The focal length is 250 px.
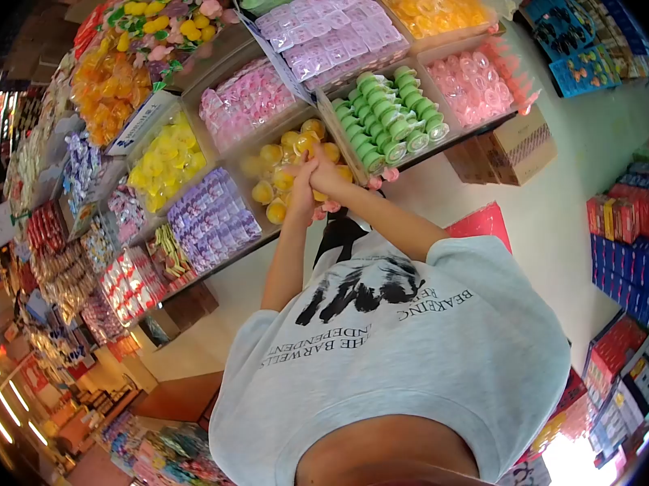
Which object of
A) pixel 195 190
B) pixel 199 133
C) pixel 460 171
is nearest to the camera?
pixel 199 133

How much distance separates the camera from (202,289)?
157.7 cm

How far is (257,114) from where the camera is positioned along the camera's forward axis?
56.4 cm

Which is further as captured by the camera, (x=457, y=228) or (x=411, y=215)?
(x=457, y=228)

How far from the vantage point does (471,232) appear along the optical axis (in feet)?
4.448

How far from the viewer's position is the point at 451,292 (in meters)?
0.251

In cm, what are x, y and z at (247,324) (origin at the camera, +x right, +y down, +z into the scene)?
(-13.6, 14.5, 41.2)

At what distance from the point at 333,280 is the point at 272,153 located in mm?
425

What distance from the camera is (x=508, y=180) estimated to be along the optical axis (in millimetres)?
811

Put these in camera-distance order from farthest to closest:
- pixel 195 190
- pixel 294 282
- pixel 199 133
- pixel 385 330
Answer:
1. pixel 195 190
2. pixel 199 133
3. pixel 294 282
4. pixel 385 330

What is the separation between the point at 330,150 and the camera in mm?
620

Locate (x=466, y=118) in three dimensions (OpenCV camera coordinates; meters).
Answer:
(0.422, -0.370, 0.589)

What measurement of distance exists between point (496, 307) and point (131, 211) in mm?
1075

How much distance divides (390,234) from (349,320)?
0.680ft

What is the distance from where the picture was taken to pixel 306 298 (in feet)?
1.294

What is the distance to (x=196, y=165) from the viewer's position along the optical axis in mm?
599

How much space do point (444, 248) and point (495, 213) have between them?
1.355m

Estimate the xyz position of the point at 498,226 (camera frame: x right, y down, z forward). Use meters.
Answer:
(1.138, -0.106, 1.348)

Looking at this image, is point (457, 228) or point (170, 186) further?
point (457, 228)

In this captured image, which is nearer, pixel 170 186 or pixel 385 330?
pixel 385 330

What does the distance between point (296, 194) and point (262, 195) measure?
0.279 m

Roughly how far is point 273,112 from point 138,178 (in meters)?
0.485

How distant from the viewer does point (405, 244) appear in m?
0.436
